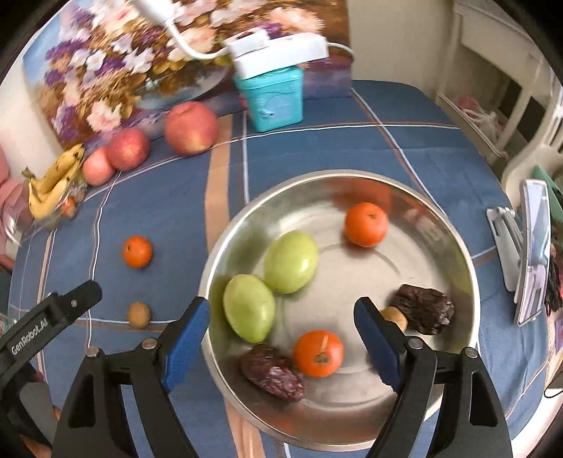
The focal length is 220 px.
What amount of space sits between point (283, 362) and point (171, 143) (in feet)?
0.94

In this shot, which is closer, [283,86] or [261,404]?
[261,404]

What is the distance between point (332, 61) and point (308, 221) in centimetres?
27.6

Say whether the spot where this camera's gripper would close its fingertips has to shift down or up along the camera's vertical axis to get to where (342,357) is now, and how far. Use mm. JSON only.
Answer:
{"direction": "down", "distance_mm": 45}

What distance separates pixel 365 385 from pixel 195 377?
0.481ft

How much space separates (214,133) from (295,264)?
0.717 ft

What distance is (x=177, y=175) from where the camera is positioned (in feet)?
0.83

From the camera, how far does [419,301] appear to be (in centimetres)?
14.0

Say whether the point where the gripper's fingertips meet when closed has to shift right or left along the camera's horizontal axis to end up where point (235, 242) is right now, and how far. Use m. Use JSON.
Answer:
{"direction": "left", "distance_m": 0.039}

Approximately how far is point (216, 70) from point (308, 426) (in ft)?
1.43

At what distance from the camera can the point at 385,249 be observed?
0.608 feet

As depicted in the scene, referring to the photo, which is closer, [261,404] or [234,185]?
[261,404]

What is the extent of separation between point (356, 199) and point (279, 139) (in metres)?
0.14

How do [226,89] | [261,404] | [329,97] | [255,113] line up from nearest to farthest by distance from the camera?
[261,404] < [255,113] < [226,89] < [329,97]

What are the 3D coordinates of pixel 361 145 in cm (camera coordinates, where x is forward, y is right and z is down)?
(24.4, 10.4, -12.4)

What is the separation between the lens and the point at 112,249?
8.76 inches

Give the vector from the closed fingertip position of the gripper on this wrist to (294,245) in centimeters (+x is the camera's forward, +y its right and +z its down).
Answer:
(3.2, 0.9, -3.4)

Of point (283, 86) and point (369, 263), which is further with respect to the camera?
point (283, 86)

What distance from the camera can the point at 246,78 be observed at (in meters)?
0.20

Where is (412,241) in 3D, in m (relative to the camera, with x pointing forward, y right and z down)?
(0.179, 0.126, -0.001)

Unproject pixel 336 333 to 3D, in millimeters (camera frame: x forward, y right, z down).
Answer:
(162, 46, 74)

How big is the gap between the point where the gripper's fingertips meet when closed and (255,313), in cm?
2.9

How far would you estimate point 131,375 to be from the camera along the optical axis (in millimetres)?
50

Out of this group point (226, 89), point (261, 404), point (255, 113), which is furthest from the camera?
point (226, 89)

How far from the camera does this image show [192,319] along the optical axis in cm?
8.7

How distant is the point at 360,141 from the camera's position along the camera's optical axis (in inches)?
9.74

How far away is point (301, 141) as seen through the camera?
0.25m
